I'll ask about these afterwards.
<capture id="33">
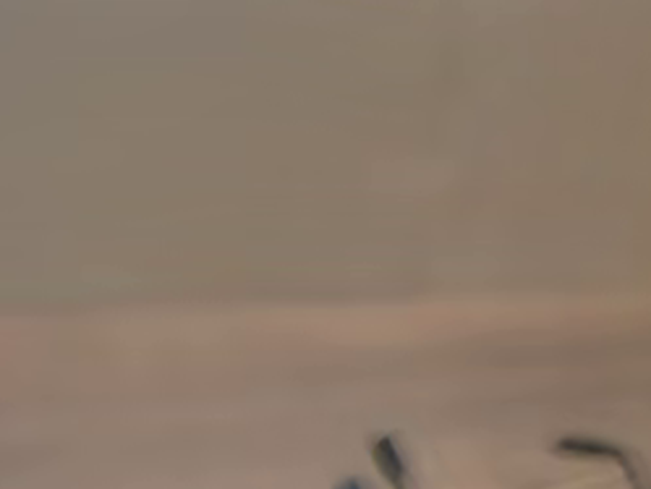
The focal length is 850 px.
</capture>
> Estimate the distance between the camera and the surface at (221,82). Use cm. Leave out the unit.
58.6
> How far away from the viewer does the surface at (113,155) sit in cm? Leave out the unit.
58.2
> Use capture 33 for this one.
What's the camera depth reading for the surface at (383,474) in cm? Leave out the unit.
45.9
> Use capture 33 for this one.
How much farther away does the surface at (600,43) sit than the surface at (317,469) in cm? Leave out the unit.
20.3
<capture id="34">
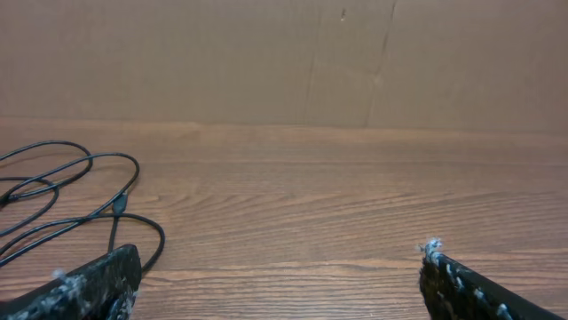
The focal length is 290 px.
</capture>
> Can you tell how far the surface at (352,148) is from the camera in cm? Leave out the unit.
56.5
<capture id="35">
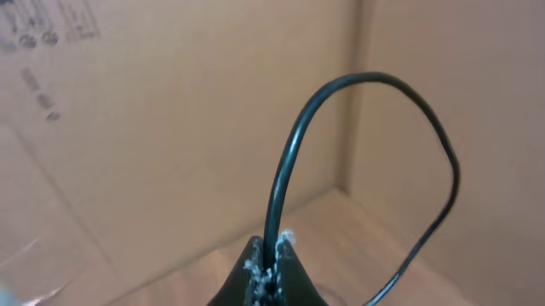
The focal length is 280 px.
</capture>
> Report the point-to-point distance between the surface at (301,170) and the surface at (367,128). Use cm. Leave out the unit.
19.4
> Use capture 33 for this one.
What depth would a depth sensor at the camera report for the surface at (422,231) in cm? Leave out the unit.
67.8
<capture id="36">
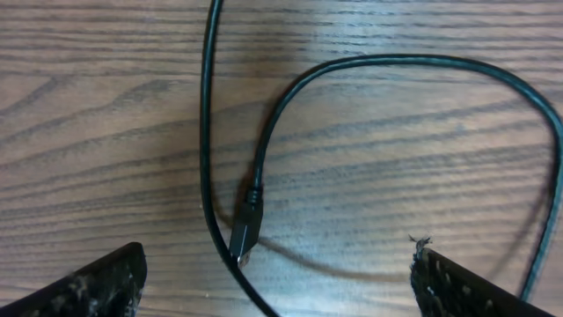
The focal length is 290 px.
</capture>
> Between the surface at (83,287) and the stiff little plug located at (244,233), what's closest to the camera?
surface at (83,287)
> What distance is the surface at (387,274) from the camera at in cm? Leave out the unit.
16.2
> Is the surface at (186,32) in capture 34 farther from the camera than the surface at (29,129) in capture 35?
Yes.
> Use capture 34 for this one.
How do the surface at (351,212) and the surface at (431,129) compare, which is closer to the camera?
surface at (351,212)
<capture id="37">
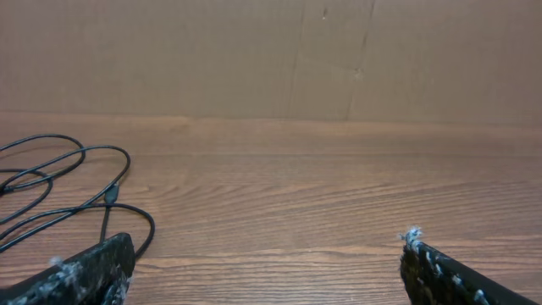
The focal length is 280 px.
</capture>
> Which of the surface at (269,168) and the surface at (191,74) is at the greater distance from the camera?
surface at (191,74)
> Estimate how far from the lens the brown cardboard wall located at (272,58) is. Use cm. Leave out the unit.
56.8
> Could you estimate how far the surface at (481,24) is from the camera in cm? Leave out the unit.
60.1
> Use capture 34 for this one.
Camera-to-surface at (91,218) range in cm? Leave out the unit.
33.5
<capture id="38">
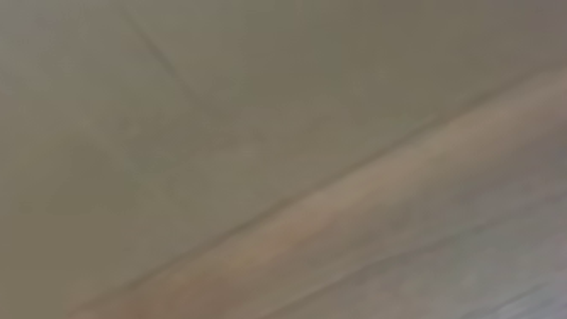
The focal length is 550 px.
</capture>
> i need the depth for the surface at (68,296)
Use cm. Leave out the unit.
85.7
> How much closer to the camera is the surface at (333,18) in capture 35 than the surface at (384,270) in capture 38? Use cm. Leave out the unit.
9.2
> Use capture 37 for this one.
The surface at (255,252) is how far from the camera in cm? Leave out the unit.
30.3
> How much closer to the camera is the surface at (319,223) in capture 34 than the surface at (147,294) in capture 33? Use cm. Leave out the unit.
26.0
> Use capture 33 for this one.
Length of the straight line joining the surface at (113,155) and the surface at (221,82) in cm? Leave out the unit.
8.6
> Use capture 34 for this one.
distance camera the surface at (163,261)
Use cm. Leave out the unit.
29.5
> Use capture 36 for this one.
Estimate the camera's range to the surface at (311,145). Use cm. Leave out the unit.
14.0
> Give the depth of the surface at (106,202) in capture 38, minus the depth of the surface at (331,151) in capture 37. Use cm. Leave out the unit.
22.0
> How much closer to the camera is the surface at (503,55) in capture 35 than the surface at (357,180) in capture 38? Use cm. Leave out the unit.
37.4
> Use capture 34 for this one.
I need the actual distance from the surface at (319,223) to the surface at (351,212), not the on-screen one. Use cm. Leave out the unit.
5.2
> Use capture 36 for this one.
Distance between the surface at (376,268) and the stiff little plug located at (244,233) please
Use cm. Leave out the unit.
7.9
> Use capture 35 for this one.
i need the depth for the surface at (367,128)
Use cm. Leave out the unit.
64.4
